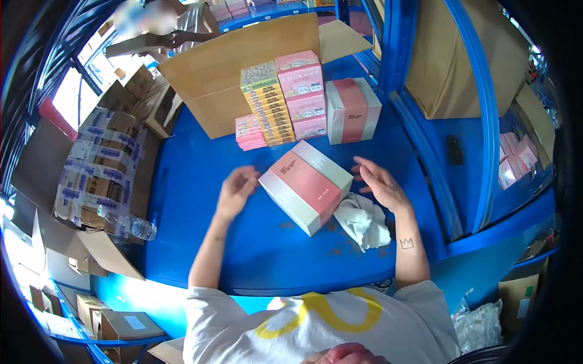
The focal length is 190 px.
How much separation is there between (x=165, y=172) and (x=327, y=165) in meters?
0.601

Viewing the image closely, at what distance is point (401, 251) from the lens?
298 millimetres

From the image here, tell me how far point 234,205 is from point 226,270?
218 mm

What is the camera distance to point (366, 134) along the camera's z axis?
0.475 meters

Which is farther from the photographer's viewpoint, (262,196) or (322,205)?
(262,196)

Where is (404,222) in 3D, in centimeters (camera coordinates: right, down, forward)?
(23.5, 9.8, 29.2)

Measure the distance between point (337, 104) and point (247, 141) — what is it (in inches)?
10.55

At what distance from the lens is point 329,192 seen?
332mm

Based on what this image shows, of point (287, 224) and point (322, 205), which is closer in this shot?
point (322, 205)

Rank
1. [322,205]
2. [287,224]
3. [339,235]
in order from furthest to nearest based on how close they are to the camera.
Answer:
1. [287,224]
2. [339,235]
3. [322,205]

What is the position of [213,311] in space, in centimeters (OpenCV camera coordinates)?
(-13.2, 27.3, 26.9)

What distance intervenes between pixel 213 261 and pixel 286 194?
0.731 ft

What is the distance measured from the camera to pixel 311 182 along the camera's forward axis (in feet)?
1.142

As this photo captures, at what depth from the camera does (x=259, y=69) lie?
0.371 meters

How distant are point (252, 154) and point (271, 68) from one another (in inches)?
11.27

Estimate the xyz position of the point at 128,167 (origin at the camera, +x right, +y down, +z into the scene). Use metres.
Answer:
(-0.535, -0.014, 0.489)

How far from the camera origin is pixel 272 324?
0.743 ft

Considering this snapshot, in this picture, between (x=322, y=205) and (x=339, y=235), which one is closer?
(x=322, y=205)

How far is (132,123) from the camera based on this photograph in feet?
1.755

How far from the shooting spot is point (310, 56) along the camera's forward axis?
13.74 inches

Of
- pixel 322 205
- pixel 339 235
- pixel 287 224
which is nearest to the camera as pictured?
pixel 322 205

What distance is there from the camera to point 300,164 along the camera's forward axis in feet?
1.221

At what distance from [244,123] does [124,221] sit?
483mm
